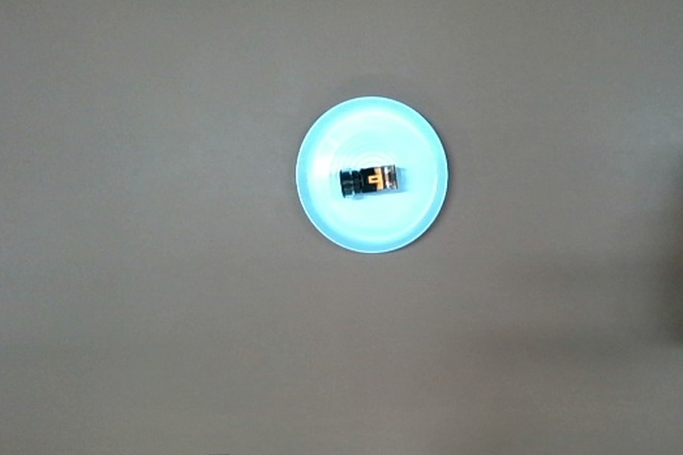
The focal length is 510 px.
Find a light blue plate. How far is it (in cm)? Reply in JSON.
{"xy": [370, 132], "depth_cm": 61.3}
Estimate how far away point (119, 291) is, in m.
0.675
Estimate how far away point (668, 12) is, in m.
0.577
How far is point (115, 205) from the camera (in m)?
0.654
